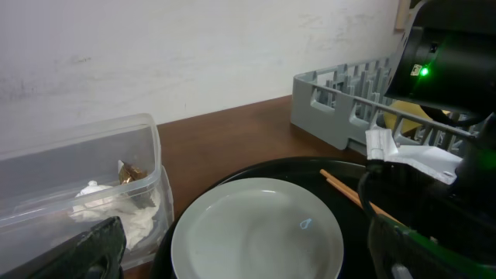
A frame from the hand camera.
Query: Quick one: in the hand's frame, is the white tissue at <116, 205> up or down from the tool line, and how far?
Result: down by 9.0 cm
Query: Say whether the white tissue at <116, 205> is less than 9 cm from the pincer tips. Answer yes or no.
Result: no
